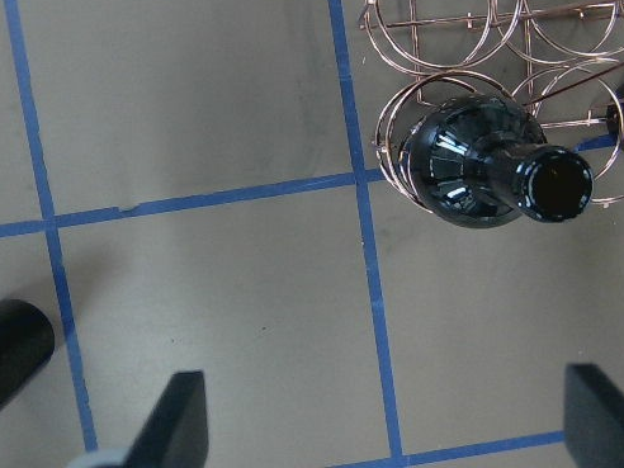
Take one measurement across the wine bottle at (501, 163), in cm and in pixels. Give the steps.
Physical span: about 6.7 cm
Endpoints: (452, 222), (537, 121)
Apparent span = sqrt((537 - 452)^2 + (222 - 121)^2) = 132 px
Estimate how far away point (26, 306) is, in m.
0.449
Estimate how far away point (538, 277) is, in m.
0.471
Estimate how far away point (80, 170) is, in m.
0.453
